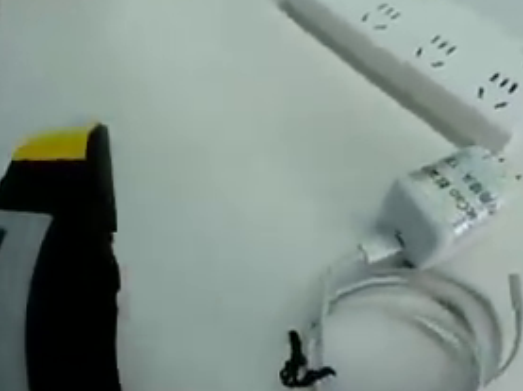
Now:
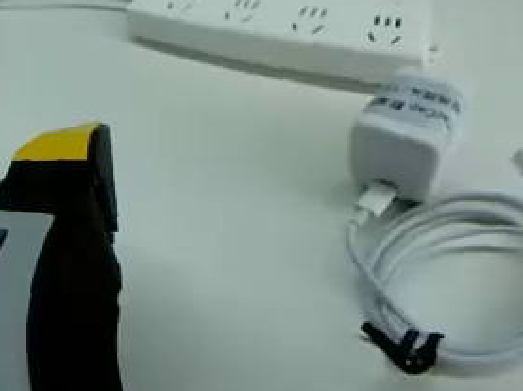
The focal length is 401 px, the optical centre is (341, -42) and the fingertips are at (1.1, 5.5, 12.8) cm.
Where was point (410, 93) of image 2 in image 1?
[461, 177]
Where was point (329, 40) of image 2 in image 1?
[443, 81]
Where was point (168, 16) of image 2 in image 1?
out of view
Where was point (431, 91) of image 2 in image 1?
[480, 184]
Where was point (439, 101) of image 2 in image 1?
[480, 197]
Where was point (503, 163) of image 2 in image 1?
[501, 274]
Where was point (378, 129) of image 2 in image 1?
[409, 196]
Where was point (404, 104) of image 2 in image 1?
[449, 186]
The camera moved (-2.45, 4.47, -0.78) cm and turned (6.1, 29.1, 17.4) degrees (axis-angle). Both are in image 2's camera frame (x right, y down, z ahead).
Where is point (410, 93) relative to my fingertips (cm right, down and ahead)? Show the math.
Match in image 1: (461, 177)
Lens distortion: too large to triangulate
Depth: about 15.2 cm
Right of the camera: about 2.7 cm
Down from the camera: about 5.4 cm
Offset = (right, down, depth) - fingertips = (2.7, 5.4, 15.2) - (1.1, 5.5, 12.8) = (1.6, -0.1, 2.4) cm
If I closed now, would that point be between the fingertips? no
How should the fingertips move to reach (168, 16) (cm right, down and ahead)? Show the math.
Match in image 1: out of view, so can't triangulate
Depth: about 24.3 cm
Right of the camera: about -11.3 cm
Down from the camera: about 3.7 cm
Offset = (right, down, depth) - fingertips = (-11.3, 3.7, 24.3) - (1.1, 5.5, 12.8) = (-12.4, -1.8, 11.5) cm
If I closed now, would that point be between the fingertips? no
